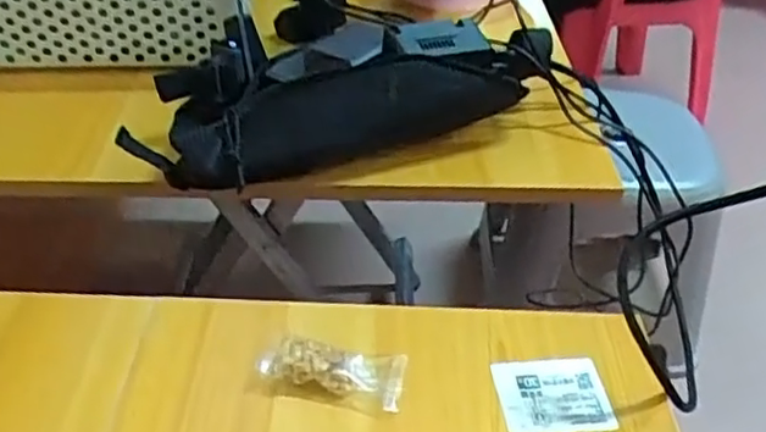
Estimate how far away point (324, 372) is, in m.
0.416
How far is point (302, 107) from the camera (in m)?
0.562
